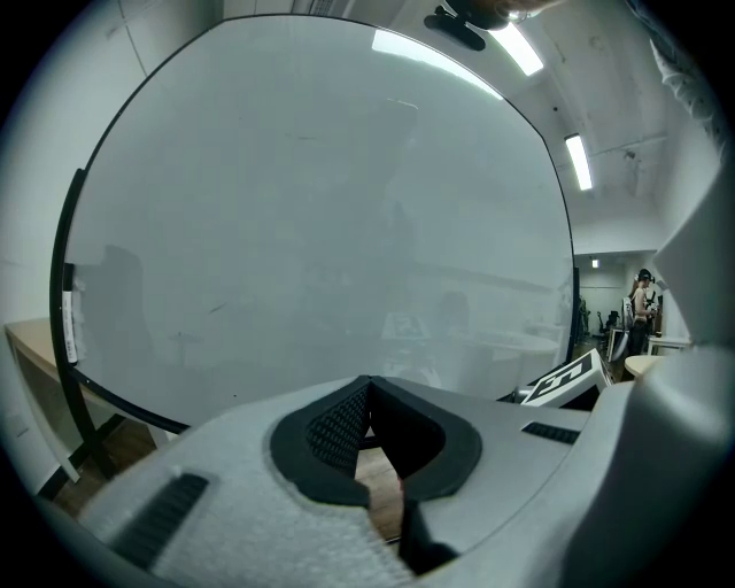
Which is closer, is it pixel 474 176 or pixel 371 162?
pixel 371 162

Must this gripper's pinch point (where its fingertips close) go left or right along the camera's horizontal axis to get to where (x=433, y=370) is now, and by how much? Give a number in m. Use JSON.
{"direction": "right", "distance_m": 0.071}

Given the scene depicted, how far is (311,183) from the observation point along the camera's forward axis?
0.148m

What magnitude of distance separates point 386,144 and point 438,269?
0.535 ft

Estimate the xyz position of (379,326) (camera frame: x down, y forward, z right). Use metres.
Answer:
(0.036, 0.169, 0.012)

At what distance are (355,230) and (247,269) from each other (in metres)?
0.104

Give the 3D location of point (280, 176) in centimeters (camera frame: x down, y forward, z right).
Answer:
(-11.0, 13.9, -8.3)

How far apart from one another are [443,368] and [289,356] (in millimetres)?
175

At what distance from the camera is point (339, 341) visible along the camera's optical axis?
0.514 feet

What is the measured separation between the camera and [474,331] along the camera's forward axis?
0.209m

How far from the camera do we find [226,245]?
127mm

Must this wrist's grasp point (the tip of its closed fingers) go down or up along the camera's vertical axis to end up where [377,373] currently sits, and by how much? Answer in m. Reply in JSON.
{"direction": "down", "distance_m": 0.033}

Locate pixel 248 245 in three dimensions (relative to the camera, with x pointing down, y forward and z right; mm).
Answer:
(-40, 133, -104)

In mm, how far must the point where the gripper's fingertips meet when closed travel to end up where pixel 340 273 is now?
90

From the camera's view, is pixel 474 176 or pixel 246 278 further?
pixel 474 176

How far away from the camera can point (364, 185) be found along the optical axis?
16.3 cm

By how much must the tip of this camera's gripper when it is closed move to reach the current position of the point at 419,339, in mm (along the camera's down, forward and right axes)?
(0, 73, 50)

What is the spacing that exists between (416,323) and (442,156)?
22.9 centimetres

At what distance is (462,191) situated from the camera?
8.04 inches

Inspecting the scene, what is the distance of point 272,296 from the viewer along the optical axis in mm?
140

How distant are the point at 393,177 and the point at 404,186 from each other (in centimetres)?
1.7

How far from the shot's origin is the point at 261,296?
0.137 meters

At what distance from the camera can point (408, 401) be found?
7.2 cm

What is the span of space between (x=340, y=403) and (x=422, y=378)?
142 mm

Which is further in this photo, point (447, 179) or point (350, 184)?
point (447, 179)
